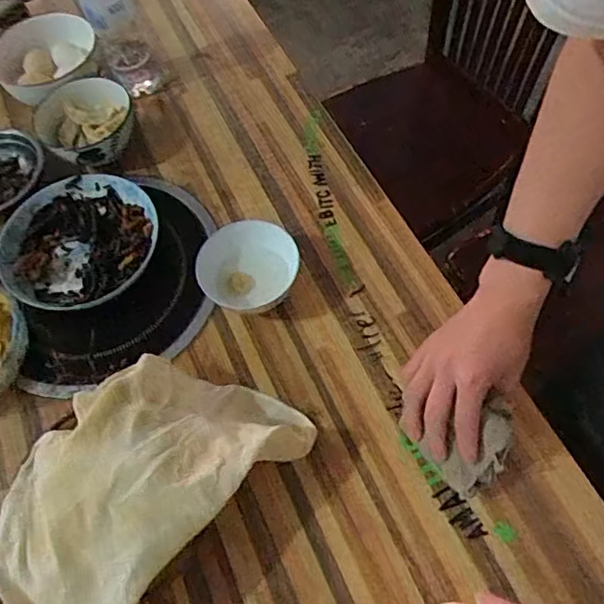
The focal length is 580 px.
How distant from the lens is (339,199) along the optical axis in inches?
29.39

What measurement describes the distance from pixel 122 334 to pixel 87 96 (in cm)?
34.5

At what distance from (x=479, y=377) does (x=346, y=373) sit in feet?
0.571

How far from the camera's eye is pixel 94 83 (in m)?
0.800

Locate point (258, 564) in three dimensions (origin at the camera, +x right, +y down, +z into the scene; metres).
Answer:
(-0.041, 0.245, 0.537)

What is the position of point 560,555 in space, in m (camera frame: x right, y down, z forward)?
(0.237, 0.232, 0.529)

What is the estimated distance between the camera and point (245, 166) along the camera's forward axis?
2.562 feet

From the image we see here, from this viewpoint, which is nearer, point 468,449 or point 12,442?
point 468,449

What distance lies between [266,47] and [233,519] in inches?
27.89

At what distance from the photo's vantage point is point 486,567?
0.525 metres

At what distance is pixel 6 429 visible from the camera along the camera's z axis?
633 millimetres

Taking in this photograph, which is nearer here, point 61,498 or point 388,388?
point 61,498

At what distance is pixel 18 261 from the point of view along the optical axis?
70.0 cm

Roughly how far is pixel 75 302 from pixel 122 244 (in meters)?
0.093

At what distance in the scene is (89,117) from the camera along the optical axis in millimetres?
804

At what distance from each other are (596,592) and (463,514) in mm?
127

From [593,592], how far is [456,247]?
0.709 metres

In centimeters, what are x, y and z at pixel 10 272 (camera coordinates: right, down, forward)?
(-34.8, -3.5, 68.8)

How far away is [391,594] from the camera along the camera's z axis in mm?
521

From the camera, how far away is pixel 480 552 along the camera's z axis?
1.744 feet

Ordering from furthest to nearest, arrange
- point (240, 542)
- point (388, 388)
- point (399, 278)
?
point (399, 278) → point (388, 388) → point (240, 542)

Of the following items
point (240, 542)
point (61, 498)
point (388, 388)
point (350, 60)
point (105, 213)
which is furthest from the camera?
point (350, 60)

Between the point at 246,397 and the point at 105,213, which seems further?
the point at 105,213
